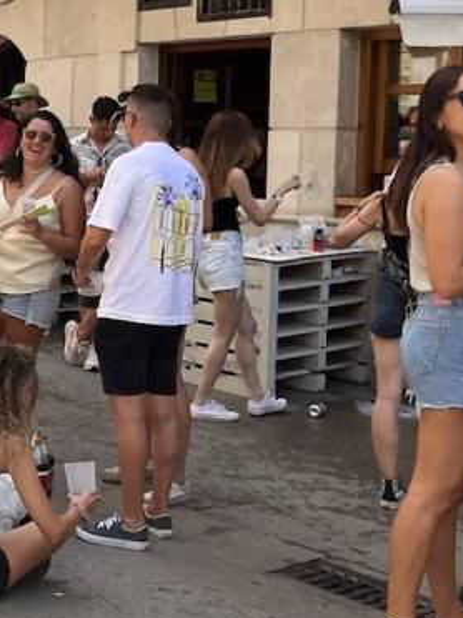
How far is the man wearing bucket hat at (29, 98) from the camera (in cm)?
1053.1
